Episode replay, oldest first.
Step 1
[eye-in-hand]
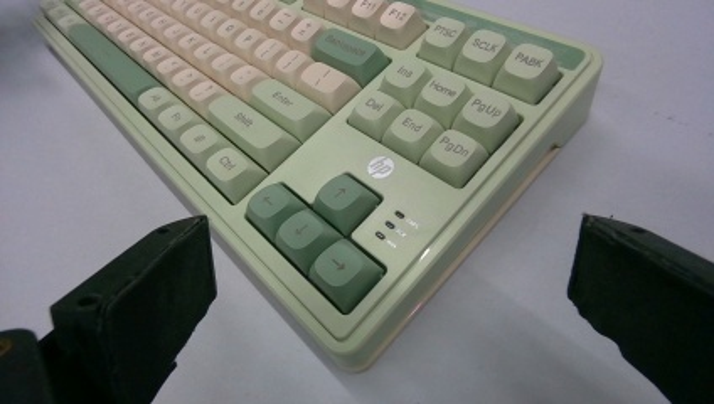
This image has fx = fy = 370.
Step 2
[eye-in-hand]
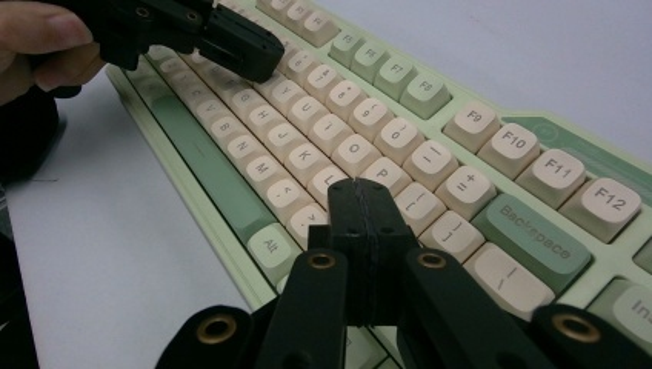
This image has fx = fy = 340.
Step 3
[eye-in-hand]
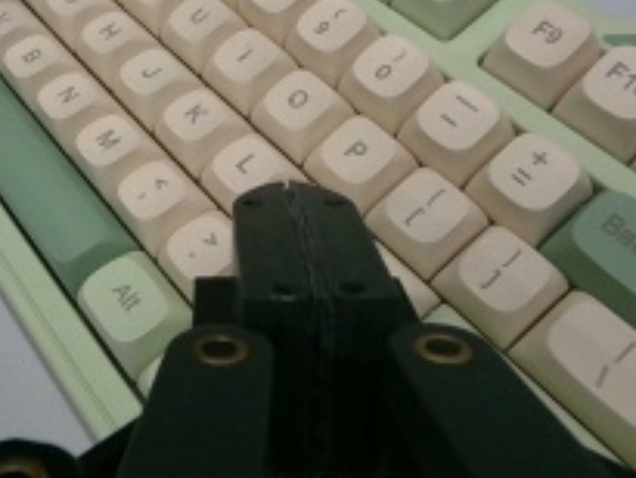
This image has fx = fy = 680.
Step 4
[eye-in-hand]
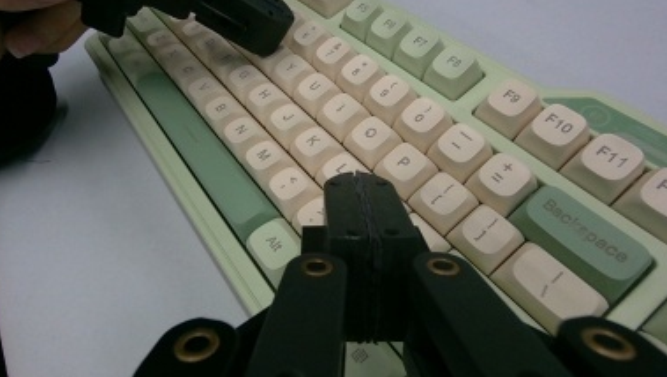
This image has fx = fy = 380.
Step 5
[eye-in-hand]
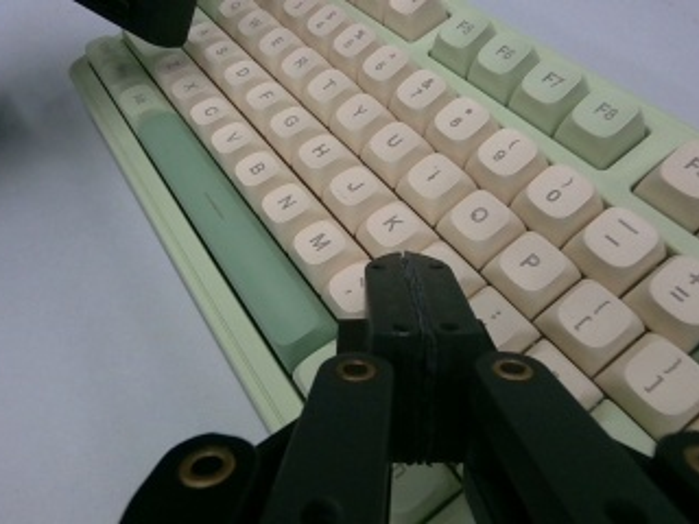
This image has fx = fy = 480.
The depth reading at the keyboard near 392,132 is 14.9 cm.
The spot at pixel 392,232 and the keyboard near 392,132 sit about 3.7 cm from each other.
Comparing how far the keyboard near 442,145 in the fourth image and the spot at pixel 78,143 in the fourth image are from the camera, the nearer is the keyboard near 442,145 in the fourth image.
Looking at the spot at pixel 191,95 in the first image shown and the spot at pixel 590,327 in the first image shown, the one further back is the spot at pixel 191,95 in the first image shown.
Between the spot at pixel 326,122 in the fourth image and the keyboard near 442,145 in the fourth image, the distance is 5.0 cm.
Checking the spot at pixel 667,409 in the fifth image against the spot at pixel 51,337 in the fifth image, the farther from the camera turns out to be the spot at pixel 51,337 in the fifth image.
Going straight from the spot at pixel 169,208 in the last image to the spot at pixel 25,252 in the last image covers 8.2 cm.
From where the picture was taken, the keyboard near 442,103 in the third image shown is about 14.3 cm away.
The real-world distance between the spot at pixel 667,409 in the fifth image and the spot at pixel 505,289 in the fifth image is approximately 4.2 cm.
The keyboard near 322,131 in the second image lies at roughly 16.4 cm from the camera.
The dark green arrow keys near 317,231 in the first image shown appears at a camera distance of 12.2 cm.
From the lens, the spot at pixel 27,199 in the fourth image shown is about 20.3 cm away.
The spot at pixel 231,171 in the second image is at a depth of 16.5 cm.
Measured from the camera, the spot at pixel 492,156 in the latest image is 13.3 cm away.
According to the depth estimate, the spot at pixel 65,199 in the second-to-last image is 19.9 cm from the camera.
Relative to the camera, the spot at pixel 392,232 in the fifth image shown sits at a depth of 13.1 cm.
